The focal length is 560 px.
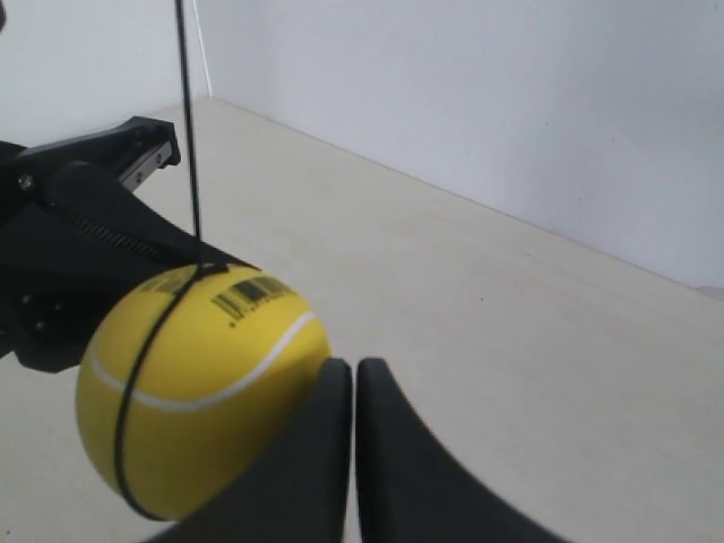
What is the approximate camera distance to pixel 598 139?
49.2 centimetres

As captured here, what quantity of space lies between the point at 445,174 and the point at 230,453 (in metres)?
0.570

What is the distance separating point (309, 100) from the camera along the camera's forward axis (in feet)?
2.541

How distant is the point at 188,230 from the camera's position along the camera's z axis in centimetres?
60.4

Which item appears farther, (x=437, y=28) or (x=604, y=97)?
(x=437, y=28)

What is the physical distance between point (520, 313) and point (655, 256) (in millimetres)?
141

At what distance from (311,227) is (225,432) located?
19.76 inches

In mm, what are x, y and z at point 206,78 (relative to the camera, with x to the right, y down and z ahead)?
(-262, -290, 954)

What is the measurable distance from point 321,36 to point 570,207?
369 mm

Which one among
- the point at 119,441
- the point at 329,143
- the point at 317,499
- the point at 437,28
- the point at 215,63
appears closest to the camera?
the point at 317,499

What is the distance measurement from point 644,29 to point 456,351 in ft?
0.923

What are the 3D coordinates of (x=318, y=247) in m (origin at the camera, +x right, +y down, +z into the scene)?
(-0.043, -0.002, 0.570)

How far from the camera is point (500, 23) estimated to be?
0.508 metres

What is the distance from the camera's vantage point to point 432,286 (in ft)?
1.664

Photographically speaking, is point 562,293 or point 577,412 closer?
point 577,412

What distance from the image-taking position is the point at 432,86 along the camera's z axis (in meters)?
0.601

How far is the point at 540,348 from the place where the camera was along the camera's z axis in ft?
1.430

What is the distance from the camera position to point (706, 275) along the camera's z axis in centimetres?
47.6

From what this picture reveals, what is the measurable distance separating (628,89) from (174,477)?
46.3 cm

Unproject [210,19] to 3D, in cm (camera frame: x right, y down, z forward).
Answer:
(-22.9, -35.2, 86.2)

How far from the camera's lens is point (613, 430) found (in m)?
0.370

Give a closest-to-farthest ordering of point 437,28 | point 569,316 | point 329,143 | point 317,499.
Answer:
1. point 317,499
2. point 569,316
3. point 437,28
4. point 329,143

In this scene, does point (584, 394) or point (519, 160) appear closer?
point (584, 394)
